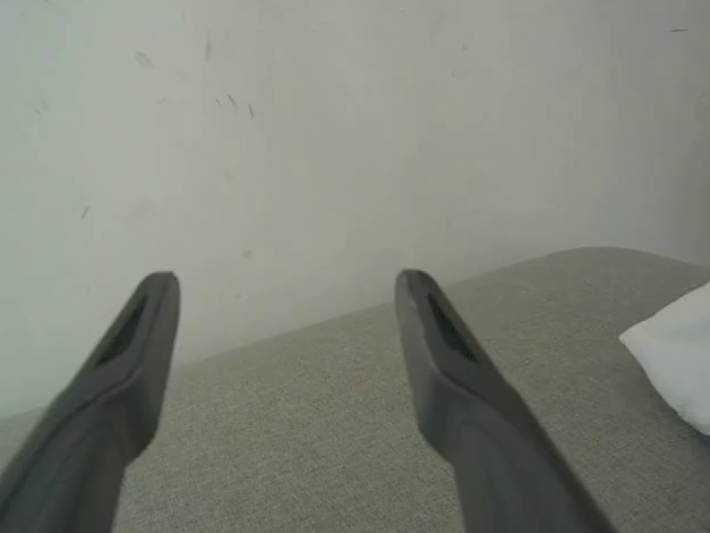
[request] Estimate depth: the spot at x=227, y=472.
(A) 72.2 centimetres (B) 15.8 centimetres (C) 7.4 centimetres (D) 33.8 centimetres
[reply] (D) 33.8 centimetres
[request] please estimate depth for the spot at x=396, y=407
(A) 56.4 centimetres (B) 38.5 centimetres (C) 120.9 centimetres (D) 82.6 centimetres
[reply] (B) 38.5 centimetres
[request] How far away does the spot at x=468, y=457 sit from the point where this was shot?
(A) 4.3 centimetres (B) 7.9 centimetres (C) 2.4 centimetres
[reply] (B) 7.9 centimetres
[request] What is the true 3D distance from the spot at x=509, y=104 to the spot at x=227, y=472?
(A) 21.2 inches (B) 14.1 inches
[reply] (A) 21.2 inches
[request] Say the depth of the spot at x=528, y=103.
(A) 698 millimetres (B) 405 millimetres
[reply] (A) 698 millimetres
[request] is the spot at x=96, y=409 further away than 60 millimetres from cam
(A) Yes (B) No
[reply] (A) Yes
